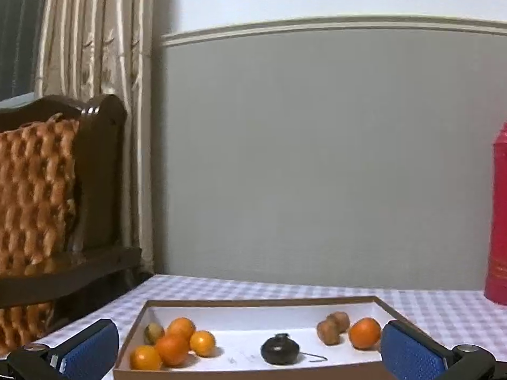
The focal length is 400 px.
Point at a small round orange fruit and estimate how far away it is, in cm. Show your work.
Location: (365, 331)
Edges: (351, 343), (379, 324)
Span in the image = sqrt((379 - 351)**2 + (343 - 324)**2) = 34 px
Physical span ~ 4.2 cm
Depth = focal length * physical span / span in the image = 400 * 4.2 / 34 = 49.4 cm
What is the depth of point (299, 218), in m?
0.826
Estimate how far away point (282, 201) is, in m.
0.831
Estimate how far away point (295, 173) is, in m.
0.818
